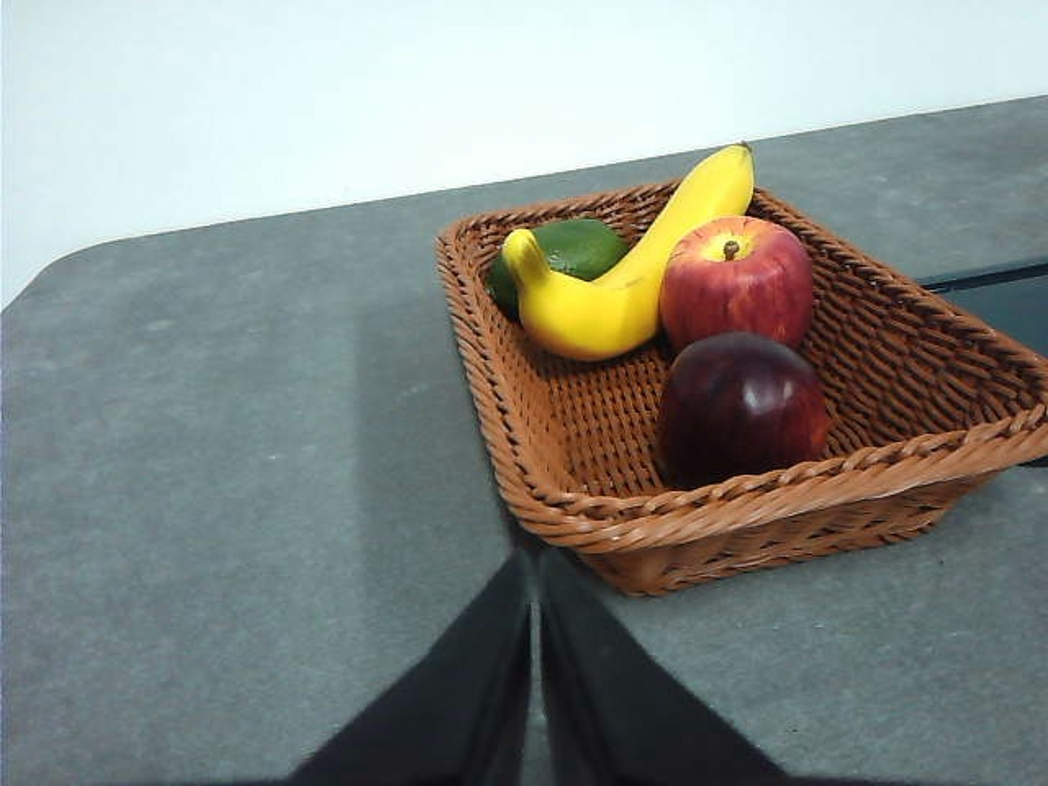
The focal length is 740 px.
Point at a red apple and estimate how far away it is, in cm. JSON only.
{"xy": [740, 269], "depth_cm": 32.6}
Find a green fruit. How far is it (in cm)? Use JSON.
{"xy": [583, 249], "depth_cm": 40.8}
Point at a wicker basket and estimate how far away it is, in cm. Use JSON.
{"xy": [937, 400], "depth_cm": 29.0}
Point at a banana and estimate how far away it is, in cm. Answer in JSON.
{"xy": [601, 318], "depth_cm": 35.5}
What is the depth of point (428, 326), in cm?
47.1
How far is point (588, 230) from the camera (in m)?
0.417
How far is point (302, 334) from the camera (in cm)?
47.7
